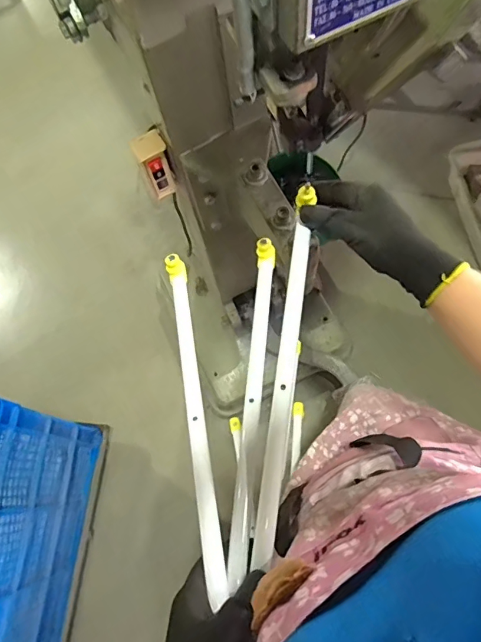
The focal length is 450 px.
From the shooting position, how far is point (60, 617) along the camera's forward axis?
3.930ft

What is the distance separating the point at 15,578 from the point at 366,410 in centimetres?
82.9

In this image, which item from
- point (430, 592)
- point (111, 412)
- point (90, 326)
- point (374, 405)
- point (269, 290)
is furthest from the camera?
point (90, 326)

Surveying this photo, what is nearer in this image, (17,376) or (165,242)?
(17,376)

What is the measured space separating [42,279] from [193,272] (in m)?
0.621

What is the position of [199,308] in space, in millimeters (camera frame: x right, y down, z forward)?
(-134, -41, 1474)

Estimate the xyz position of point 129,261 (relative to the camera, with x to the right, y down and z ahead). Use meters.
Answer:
(-0.428, -0.231, 1.750)

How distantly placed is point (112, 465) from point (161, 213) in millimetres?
925

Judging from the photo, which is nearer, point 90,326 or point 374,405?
point 374,405

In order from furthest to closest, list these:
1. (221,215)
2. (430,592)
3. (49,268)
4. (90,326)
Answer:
(49,268)
(90,326)
(221,215)
(430,592)

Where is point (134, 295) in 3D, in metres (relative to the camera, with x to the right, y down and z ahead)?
(-0.390, -0.092, 1.660)

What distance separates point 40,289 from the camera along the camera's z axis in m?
1.664

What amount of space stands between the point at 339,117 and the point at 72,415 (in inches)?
50.53

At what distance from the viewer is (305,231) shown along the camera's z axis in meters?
0.458

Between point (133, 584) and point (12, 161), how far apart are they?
5.632ft

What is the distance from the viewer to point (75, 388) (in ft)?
4.832

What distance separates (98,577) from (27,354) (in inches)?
28.61

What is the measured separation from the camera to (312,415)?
1410 millimetres

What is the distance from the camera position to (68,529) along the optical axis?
1201 millimetres

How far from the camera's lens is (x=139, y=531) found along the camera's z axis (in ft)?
4.521

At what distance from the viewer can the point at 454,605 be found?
18.0cm

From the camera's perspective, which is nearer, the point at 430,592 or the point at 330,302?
the point at 430,592

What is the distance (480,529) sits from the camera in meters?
0.196
